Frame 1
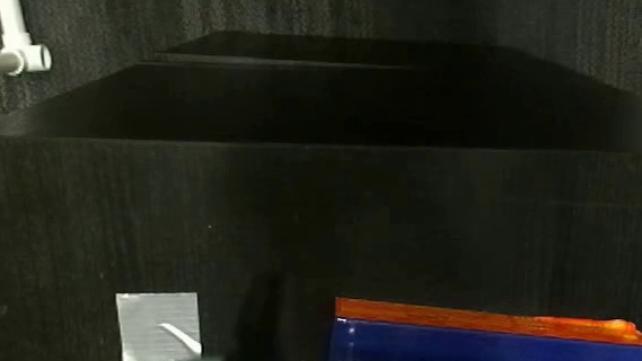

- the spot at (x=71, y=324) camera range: 0.50m
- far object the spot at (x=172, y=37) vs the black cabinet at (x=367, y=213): the spot at (x=172, y=37)
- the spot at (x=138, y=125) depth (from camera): 0.53m
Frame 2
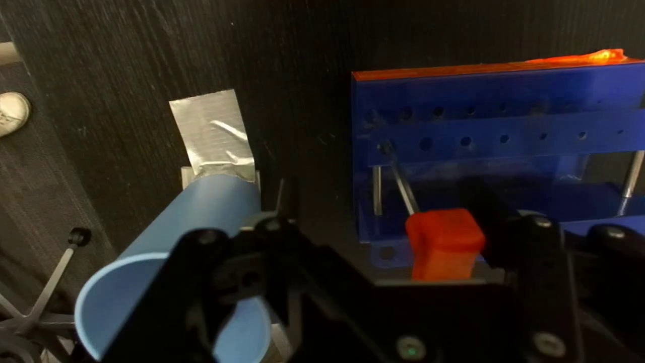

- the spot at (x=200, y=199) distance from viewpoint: 0.21m
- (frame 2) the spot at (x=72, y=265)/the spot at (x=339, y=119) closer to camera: the spot at (x=339, y=119)
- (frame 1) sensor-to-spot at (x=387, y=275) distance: 0.48m
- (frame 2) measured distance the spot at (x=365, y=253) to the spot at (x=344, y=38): 0.17m
